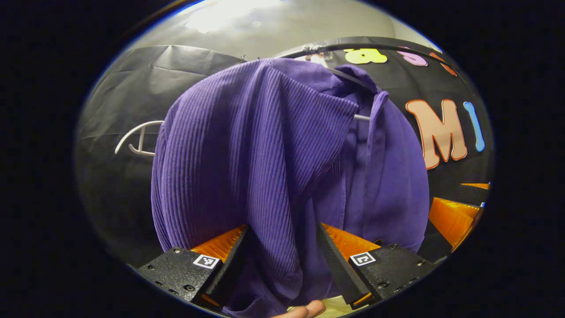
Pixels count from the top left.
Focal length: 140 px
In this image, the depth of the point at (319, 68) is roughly 13.1 cm.
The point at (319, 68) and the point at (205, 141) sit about 15.5 cm from each other.
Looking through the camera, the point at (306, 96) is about 11.7 cm away.
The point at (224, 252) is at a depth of 7.6 cm.
